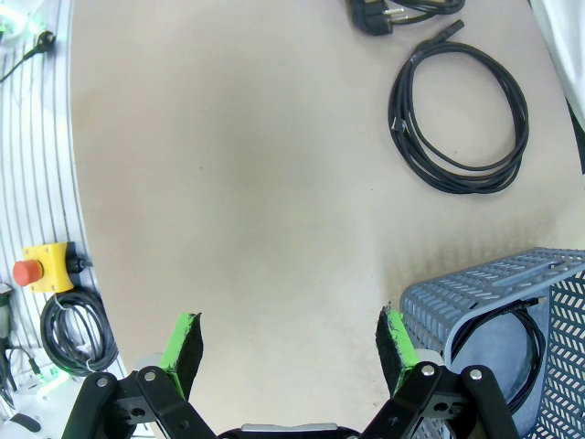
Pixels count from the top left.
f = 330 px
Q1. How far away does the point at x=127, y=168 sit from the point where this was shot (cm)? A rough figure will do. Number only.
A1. 30

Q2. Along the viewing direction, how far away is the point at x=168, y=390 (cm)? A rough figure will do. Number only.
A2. 8

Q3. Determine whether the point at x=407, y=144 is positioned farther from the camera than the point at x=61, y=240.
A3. No.

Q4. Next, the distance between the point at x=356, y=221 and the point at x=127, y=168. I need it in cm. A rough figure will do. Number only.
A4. 23

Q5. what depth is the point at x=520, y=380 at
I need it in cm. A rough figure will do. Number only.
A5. 32

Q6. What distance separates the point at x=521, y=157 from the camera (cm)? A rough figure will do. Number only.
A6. 30

